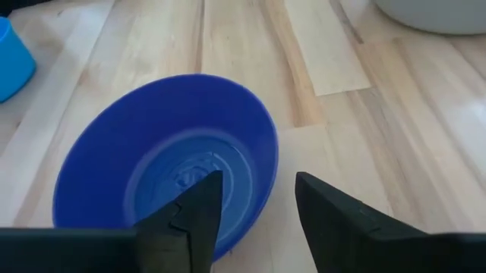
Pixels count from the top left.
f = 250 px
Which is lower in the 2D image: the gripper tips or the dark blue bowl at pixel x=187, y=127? The gripper tips
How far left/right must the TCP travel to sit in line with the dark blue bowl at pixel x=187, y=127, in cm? Left by 4.9 cm
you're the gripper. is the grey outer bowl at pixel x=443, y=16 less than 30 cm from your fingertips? Yes
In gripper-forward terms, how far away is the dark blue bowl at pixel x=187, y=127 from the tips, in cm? Roughly 7.6 cm
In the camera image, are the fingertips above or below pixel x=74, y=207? Above
